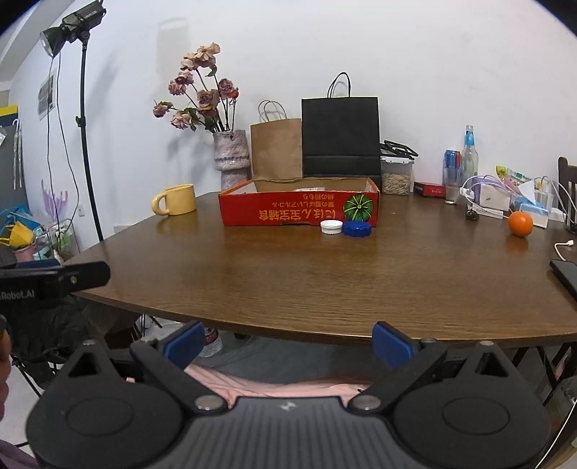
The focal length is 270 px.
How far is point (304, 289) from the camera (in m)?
0.314
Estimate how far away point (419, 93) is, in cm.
72.3
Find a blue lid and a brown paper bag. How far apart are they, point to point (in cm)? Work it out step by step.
Blue lid: at (351, 228), depth ≈ 46.2 cm
Brown paper bag: at (275, 140), depth ≈ 88.9 cm
Offset across the image ≈ 40.2 cm
Depth offset = 88.9 - 46.2 = 42.7 cm
Total distance = √(offset across the image² + depth offset²) = √(40.2² + 42.7²) = 58.6 cm
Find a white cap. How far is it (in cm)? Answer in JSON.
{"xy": [329, 227], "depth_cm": 47.6}
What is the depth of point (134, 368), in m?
0.075
